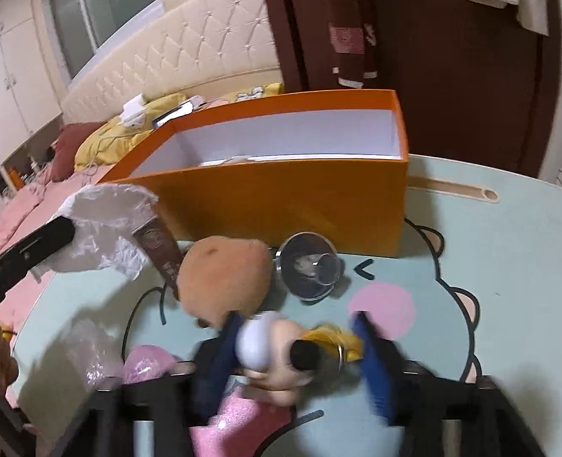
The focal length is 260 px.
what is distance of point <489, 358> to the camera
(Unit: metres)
0.088m
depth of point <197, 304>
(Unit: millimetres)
126mm
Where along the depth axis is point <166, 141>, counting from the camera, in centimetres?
26.8cm
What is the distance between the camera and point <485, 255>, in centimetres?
13.2cm
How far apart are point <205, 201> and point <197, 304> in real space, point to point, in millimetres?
64mm
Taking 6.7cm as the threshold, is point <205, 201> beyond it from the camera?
yep
